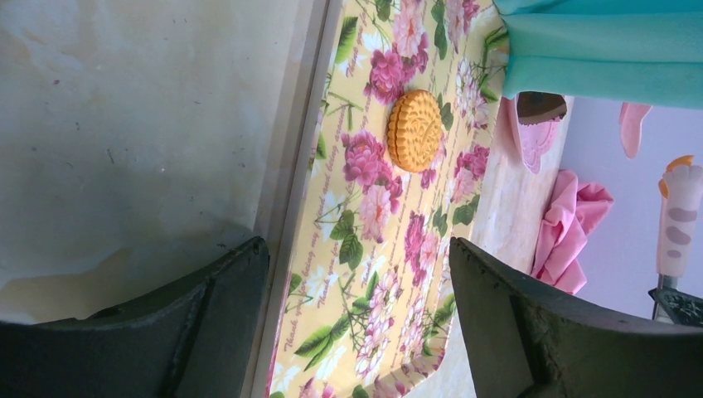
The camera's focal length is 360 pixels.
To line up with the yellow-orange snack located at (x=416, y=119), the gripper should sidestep right.
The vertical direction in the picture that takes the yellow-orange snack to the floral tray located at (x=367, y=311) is down.
